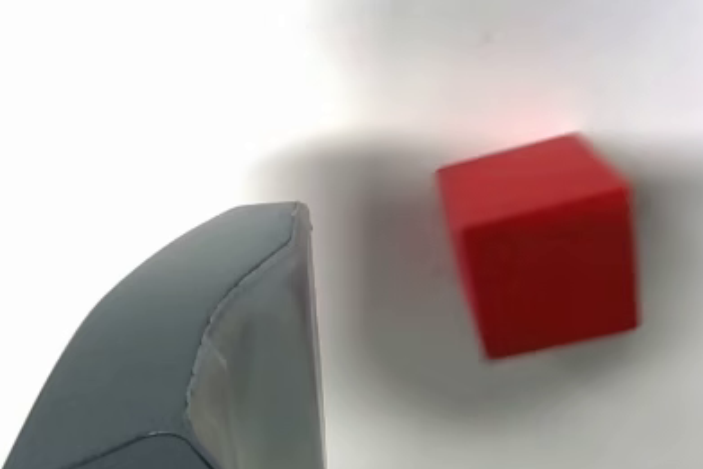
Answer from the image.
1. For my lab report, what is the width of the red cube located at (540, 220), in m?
Roughly 0.040 m.
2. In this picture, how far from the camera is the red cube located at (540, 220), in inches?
Depth: 6.4 in.
